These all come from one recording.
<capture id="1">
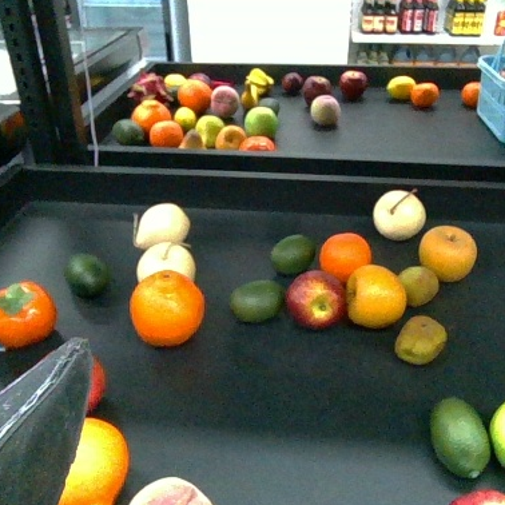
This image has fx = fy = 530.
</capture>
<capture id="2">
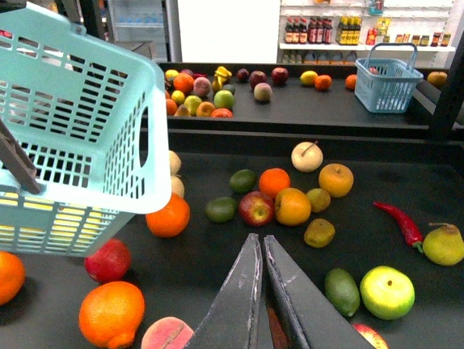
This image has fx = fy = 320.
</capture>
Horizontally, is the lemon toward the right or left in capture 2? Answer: right
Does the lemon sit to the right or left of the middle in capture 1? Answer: left
